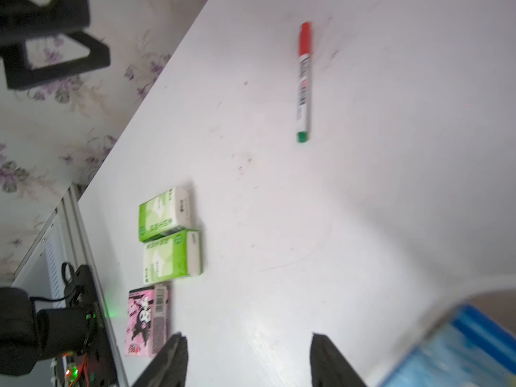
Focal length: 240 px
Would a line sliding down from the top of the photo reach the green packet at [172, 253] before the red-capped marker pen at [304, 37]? no
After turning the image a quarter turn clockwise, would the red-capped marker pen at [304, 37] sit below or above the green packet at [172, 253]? below
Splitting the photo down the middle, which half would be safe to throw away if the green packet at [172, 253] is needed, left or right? right
